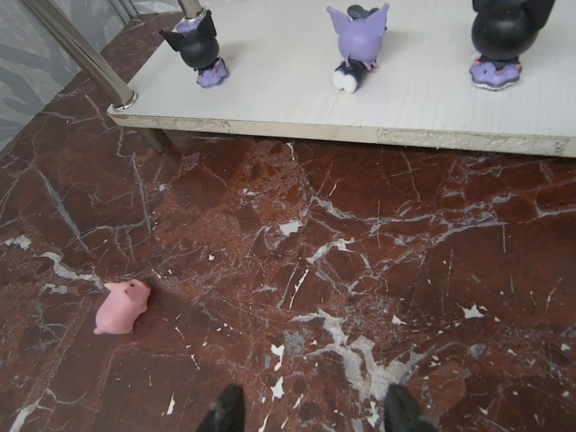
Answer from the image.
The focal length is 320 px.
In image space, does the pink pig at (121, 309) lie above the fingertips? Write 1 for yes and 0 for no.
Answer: 1
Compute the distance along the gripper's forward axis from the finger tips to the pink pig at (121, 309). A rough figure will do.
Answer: 14 cm
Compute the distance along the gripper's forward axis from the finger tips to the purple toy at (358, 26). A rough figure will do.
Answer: 22 cm
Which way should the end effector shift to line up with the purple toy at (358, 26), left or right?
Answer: right
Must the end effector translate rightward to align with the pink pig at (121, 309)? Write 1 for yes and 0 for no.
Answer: 0
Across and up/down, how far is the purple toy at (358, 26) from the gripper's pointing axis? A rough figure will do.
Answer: right: 3 cm / up: 10 cm
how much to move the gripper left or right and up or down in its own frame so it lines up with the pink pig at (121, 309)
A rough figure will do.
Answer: left: 16 cm / down: 10 cm
